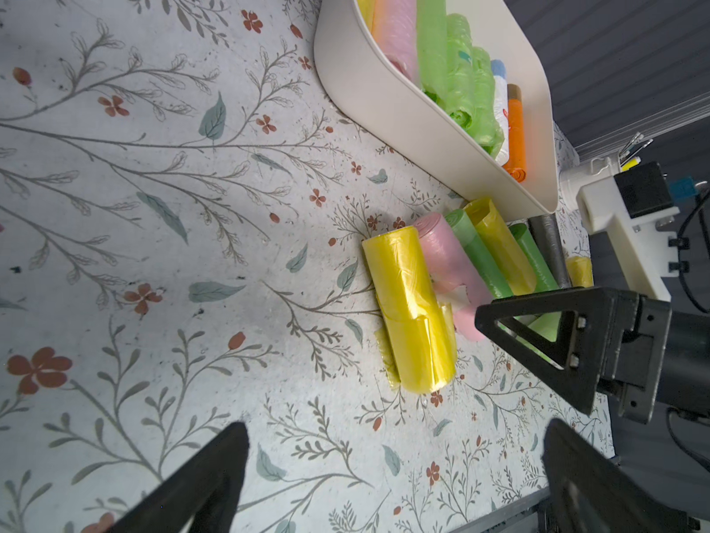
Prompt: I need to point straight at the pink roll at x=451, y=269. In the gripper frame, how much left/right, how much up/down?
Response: right by 5.7 cm, down by 4.4 cm

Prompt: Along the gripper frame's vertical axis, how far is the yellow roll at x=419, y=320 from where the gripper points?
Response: down by 5.9 cm

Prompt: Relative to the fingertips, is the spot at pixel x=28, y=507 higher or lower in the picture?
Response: lower

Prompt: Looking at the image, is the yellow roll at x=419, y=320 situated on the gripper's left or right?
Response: right

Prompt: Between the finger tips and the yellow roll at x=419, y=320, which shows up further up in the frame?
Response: the yellow roll at x=419, y=320

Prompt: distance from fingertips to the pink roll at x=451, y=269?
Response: about 20.6 cm

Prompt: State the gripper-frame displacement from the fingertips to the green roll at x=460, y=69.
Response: right by 7.9 cm, up by 12.2 cm, forward by 34.3 cm

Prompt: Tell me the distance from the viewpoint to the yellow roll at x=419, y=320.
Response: about 24.3 cm

